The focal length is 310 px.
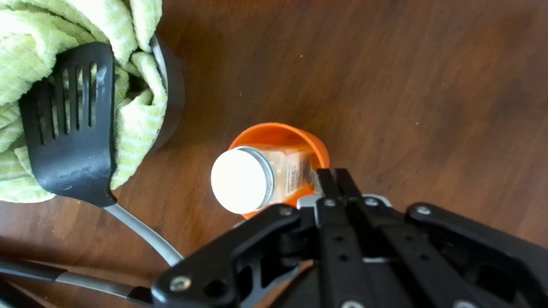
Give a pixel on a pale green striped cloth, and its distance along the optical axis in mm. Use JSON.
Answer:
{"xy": [139, 141], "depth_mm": 215}

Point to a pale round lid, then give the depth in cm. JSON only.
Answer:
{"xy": [237, 181], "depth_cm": 20.3}

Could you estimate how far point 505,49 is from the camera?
0.286 m

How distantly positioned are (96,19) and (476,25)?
31.0 cm

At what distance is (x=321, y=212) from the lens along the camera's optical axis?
0.397 feet

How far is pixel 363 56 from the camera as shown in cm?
29.3

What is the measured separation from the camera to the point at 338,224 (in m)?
0.107

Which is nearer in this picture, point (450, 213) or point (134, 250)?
point (450, 213)

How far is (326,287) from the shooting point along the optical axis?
0.248 ft

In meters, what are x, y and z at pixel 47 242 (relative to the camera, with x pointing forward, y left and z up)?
(0.337, 0.246, -0.093)

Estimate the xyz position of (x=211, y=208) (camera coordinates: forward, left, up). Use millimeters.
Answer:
(322, 67, -53)

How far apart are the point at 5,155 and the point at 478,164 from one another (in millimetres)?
401

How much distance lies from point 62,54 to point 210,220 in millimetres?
191

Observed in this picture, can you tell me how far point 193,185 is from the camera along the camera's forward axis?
319mm

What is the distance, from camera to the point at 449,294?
0.238ft

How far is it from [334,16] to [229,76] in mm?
112

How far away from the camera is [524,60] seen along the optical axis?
0.939 feet

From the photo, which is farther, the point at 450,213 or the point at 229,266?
the point at 450,213

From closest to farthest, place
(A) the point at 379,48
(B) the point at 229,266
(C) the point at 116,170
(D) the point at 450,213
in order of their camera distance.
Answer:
(B) the point at 229,266
(D) the point at 450,213
(C) the point at 116,170
(A) the point at 379,48
